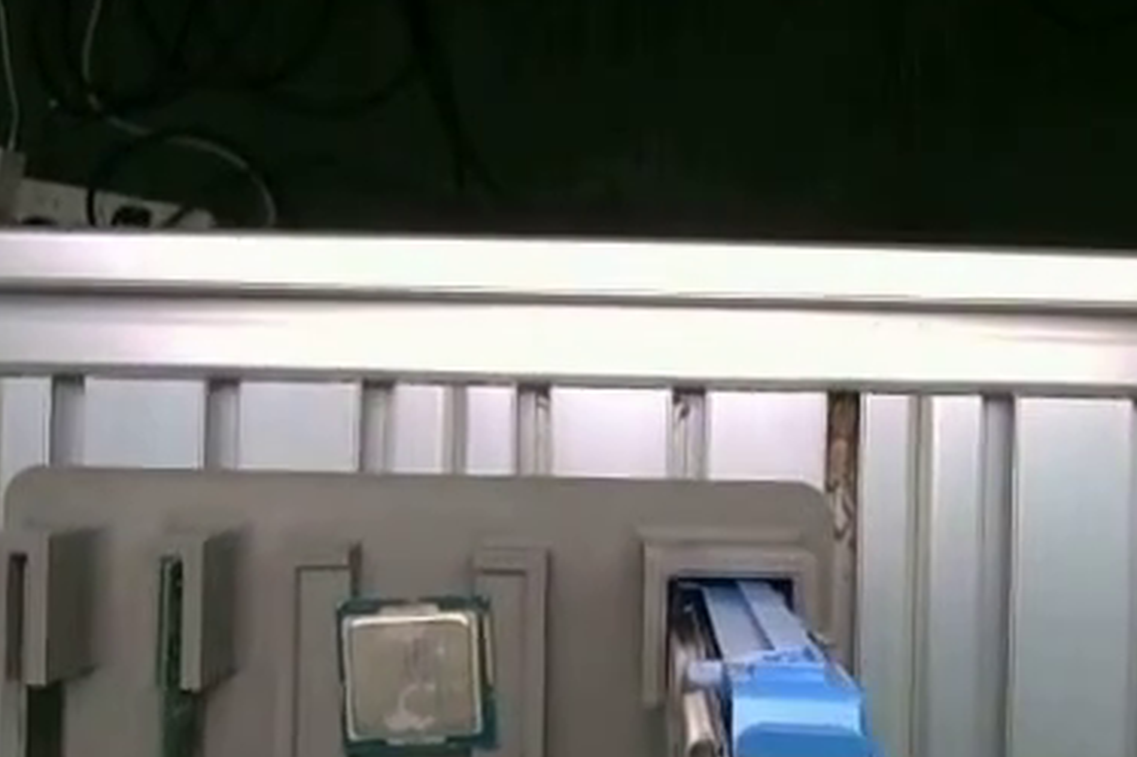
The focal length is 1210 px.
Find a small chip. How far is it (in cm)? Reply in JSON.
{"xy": [418, 691], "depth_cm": 28.6}
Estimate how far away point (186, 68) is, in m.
1.131
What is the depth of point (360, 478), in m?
0.300
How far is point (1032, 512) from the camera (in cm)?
31.0
